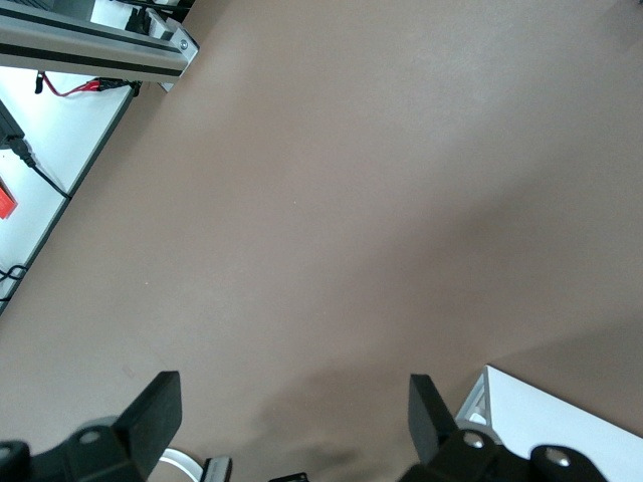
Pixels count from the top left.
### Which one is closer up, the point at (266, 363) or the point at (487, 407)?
The point at (487, 407).

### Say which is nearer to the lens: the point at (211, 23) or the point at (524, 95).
The point at (524, 95).

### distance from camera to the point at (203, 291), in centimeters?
62.7 centimetres.

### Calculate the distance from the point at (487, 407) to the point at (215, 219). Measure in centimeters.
43.4 centimetres.

